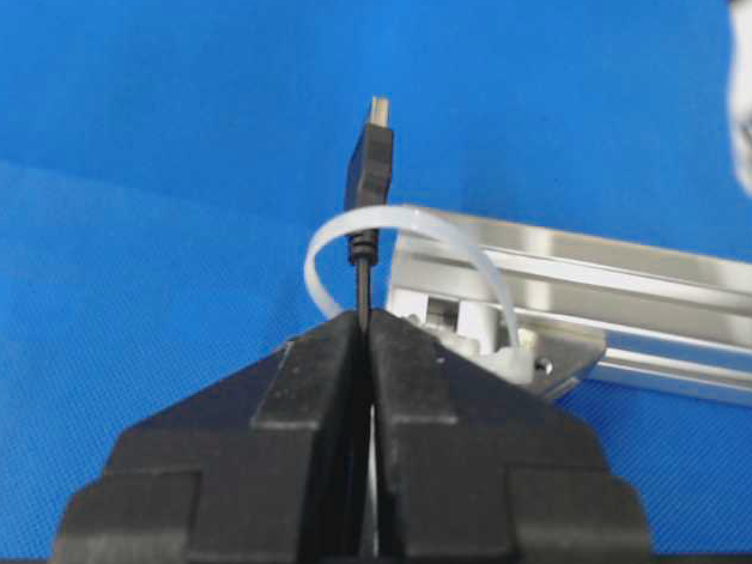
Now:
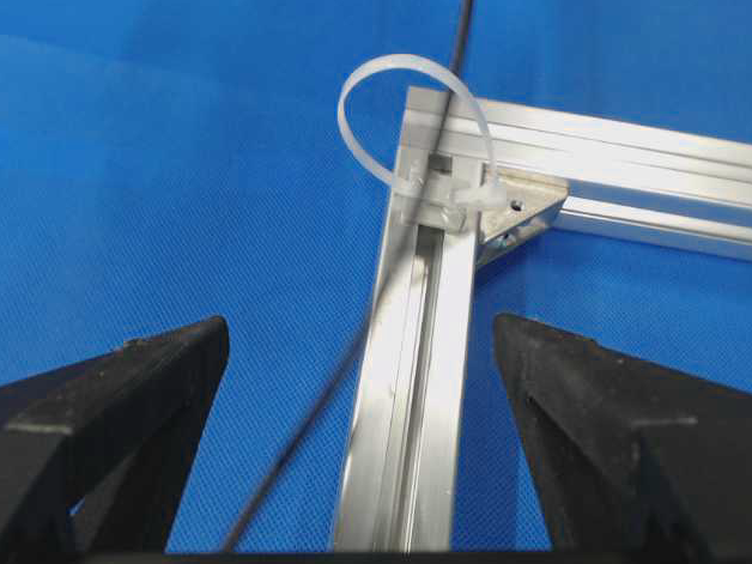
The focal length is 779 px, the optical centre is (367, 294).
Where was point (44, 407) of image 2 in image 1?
on the gripper
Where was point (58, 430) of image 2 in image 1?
on the gripper
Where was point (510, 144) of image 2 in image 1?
[529, 282]
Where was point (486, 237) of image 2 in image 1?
hidden
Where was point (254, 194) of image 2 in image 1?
[200, 342]
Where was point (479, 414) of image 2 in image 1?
out of view
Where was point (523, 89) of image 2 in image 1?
[535, 191]
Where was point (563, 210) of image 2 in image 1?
[596, 361]
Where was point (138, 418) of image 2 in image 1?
on the gripper
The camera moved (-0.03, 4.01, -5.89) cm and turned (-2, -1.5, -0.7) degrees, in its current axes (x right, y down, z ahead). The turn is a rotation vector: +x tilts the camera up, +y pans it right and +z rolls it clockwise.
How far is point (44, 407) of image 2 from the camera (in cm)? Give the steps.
In image 1: it moves with the camera, so can't triangulate
Estimated depth ≈ 9.9 cm
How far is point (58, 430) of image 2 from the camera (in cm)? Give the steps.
In image 1: it moves with the camera, so can't triangulate
Estimated depth ≈ 9.3 cm
